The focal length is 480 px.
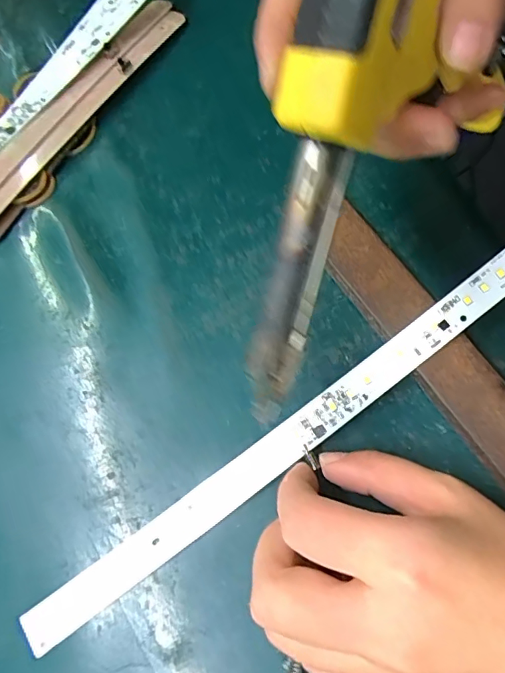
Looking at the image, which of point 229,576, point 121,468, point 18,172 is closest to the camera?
point 229,576

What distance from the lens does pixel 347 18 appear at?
128 mm

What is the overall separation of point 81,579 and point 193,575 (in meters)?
0.047

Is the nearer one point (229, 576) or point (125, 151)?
point (229, 576)

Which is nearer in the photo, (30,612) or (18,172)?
(30,612)

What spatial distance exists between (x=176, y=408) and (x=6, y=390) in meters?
0.085

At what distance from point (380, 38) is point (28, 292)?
0.732 feet

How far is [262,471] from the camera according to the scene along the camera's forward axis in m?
0.220

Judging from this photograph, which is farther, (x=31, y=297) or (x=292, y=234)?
(x=31, y=297)

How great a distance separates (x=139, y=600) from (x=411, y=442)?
0.439 ft

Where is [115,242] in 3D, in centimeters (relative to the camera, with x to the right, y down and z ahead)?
(-7.1, -5.3, 28.2)

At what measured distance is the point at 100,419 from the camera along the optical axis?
0.816 ft

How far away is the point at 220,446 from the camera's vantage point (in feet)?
0.764

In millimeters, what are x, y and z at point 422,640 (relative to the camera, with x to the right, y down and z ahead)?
(53, 91, 142)

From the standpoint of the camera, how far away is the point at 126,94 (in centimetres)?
31.2

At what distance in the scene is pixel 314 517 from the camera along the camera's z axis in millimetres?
169

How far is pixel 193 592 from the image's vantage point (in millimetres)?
217

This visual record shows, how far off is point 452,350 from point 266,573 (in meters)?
0.121

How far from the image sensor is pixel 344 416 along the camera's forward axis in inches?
8.48

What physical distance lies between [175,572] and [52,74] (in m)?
0.295

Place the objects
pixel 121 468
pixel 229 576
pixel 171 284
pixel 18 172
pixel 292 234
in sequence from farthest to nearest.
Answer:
pixel 18 172
pixel 171 284
pixel 121 468
pixel 229 576
pixel 292 234

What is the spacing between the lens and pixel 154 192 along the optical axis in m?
0.286

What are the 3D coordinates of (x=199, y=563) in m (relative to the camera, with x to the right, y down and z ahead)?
(-0.019, 0.096, 0.219)
